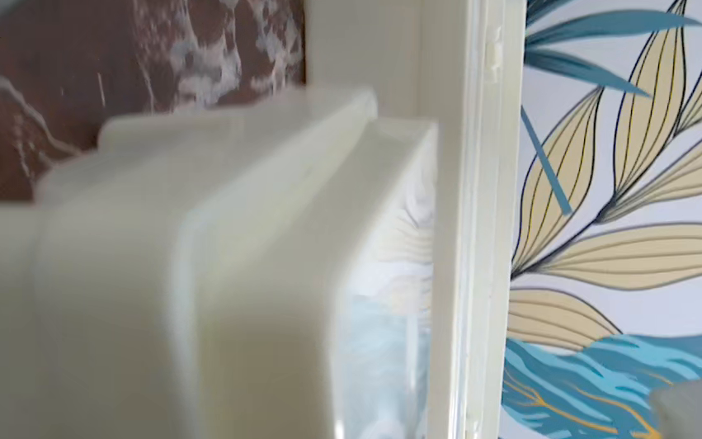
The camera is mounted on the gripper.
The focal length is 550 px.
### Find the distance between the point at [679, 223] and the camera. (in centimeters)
About 71.6 centimetres.

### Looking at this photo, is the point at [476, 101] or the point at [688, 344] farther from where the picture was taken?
The point at [688, 344] is farther.

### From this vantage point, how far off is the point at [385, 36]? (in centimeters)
Looks like 27.1 centimetres.

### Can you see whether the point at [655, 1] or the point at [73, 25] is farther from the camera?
The point at [655, 1] is further.

